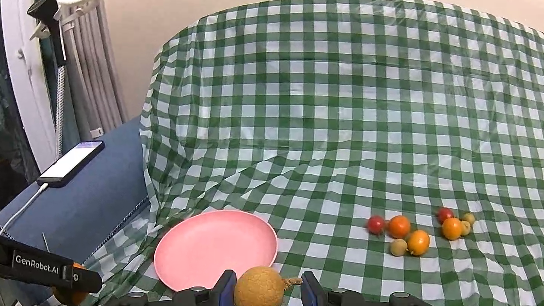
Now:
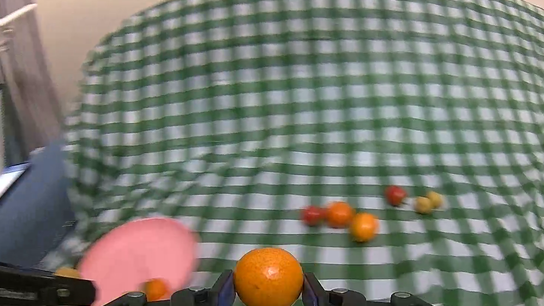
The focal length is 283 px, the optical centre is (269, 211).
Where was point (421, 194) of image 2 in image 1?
[464, 217]
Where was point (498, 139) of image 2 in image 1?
[533, 175]
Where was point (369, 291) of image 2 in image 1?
[420, 293]
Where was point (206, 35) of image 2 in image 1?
[282, 46]
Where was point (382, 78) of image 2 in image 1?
[439, 108]
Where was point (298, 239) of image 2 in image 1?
[364, 244]
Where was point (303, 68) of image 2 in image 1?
[371, 89]
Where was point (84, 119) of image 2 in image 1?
[157, 107]
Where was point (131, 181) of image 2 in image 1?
[202, 173]
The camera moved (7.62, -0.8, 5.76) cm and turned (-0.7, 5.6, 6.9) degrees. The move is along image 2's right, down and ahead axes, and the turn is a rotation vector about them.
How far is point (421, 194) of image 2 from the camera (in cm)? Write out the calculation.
Match in image 1: (464, 217)
Lens distortion: too large to triangulate
Estimated depth ≈ 43.4 cm
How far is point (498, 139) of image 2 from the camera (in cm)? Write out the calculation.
Match in image 1: (533, 175)
Lens distortion: too large to triangulate
Estimated depth ≈ 44.2 cm
